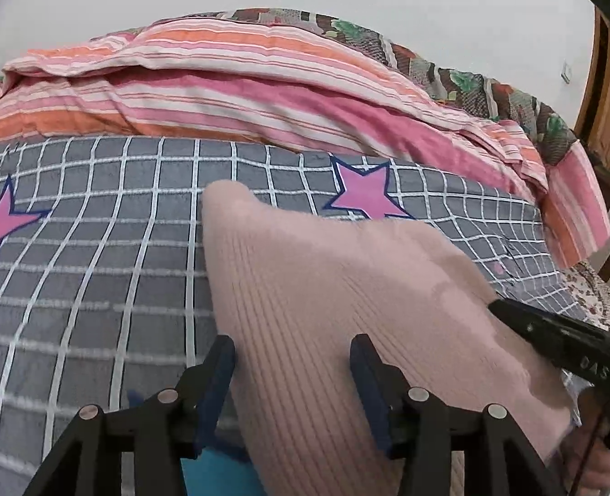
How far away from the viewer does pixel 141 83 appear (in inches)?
10.42

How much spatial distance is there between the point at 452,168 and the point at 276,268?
14.56 inches

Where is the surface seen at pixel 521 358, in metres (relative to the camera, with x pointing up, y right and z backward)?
(-0.064, 0.135, -0.125)

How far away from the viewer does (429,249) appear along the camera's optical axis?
225mm

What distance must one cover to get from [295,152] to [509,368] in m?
0.325

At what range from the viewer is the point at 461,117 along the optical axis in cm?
39.6

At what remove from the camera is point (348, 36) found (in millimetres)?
396

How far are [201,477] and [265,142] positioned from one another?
343 mm

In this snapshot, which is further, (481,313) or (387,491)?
(481,313)

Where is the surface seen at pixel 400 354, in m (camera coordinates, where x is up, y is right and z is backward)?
(-0.050, 0.047, -0.122)

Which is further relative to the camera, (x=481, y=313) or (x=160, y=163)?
(x=160, y=163)

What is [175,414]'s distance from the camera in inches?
2.49

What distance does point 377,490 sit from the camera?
0.066m

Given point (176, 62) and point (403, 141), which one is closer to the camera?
point (176, 62)

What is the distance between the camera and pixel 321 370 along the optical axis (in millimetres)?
107

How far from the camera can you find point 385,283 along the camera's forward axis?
171 millimetres

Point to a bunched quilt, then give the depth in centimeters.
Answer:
[229,90], 29.5 centimeters

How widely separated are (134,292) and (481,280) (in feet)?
0.855

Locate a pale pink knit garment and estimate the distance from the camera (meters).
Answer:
(342, 283), 0.162 meters
